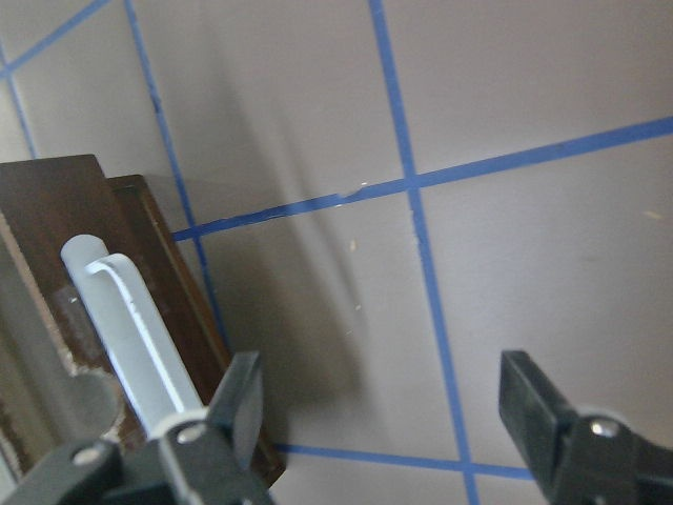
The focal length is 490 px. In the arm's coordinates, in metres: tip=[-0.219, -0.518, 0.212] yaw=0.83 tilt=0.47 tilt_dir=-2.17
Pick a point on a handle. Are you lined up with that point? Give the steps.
Handle: at (131, 332)
Where the gripper would land: (501, 234)
Error right in the picture ≈ -0.198 m
Error up in the picture ≈ -0.051 m
Picture right, in the arm's axes = (cos(yaw), sin(yaw)) = (cos(0.83), sin(0.83)) = (0.675, 0.738)
Picture up, in the arm's axes = (-sin(yaw), cos(yaw)) = (-0.738, 0.675)
Move = error right * picture right + error up * picture up = -0.198 * (0.675, 0.738) + (-0.051) * (-0.738, 0.675) = (-0.096, -0.181) m
Target = tip + move = (-0.219, -0.518) + (-0.096, -0.181) = (-0.315, -0.699) m
Distance to move = sqrt((-0.096)^2 + (-0.181)^2) = 0.205 m
Lined up (within 0.02 m)? 0.205 >= 0.02, so no
